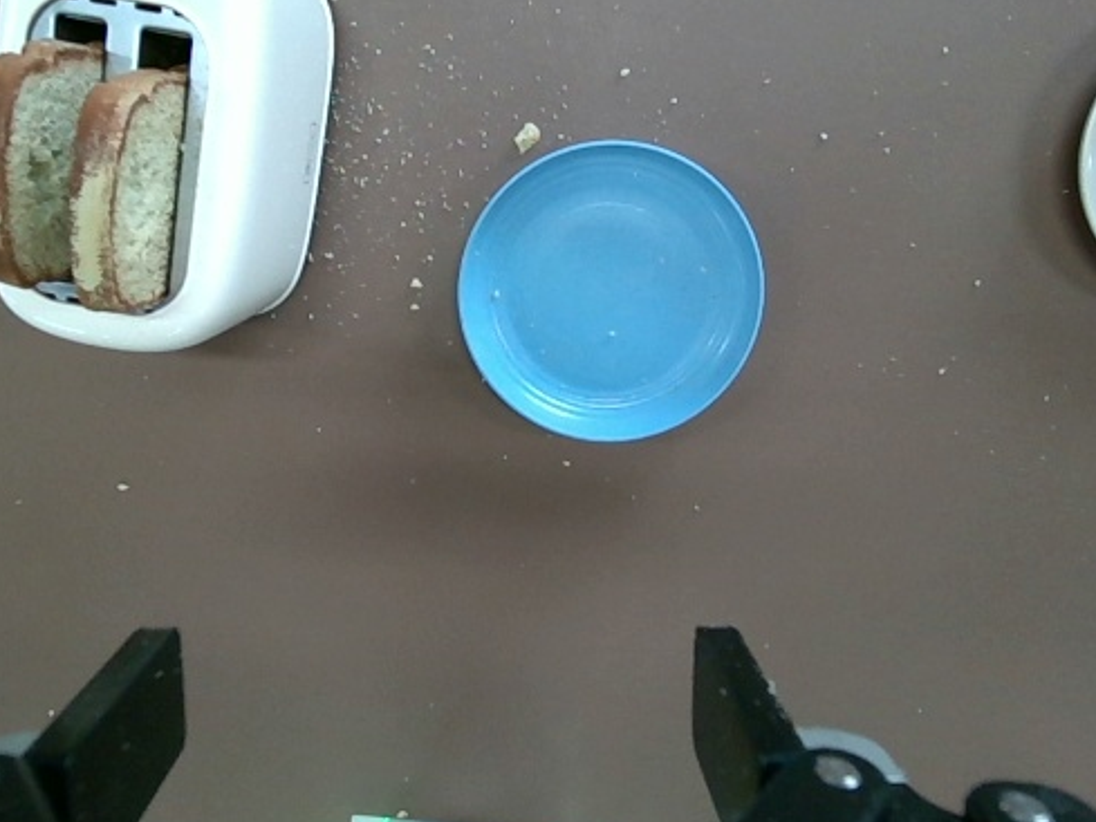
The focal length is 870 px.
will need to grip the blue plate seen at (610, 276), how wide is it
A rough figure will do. Around 20 cm.
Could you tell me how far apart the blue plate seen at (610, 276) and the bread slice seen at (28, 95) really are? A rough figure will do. Around 36 cm.
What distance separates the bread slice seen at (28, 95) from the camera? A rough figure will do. Around 36 cm.
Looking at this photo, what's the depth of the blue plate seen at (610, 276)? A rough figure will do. Around 58 cm.
